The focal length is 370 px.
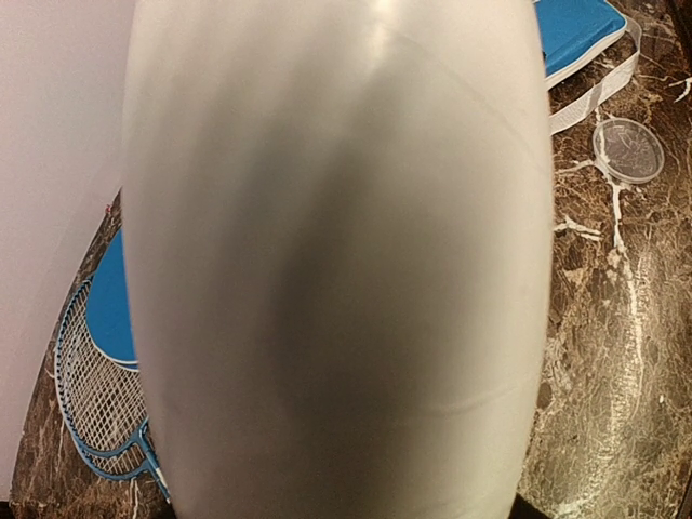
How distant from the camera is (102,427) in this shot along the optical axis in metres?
0.319

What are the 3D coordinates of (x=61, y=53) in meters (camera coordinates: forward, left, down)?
(0.370, 0.395, -0.297)

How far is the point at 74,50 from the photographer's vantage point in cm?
38.5

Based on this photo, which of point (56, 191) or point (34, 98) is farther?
point (56, 191)

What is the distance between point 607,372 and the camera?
0.613ft

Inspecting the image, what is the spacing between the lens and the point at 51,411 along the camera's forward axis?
37.2 cm

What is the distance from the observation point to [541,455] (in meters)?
0.184

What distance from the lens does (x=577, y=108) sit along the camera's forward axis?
26.1 cm

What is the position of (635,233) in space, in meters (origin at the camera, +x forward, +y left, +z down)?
(0.210, -0.218, -0.021)

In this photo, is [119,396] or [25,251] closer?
[119,396]

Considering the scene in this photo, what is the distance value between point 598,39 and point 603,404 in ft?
1.102

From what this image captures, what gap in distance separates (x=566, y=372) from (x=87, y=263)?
1.880 feet

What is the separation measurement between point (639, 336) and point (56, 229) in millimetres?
673

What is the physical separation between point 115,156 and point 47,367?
0.339m

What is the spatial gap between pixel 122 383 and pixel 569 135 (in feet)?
1.604

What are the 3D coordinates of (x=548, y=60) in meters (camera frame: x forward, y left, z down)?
(0.267, -0.194, -0.184)

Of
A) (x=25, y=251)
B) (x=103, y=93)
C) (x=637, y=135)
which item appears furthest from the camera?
(x=103, y=93)

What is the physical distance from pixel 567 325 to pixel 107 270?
0.437 metres

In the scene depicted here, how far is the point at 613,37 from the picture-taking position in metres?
0.258

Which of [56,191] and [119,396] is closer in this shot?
[119,396]

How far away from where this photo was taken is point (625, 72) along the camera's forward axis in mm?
251

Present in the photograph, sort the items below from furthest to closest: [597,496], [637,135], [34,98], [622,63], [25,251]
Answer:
[25,251] > [34,98] > [622,63] > [637,135] > [597,496]

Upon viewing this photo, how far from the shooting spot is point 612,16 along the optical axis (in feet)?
0.833
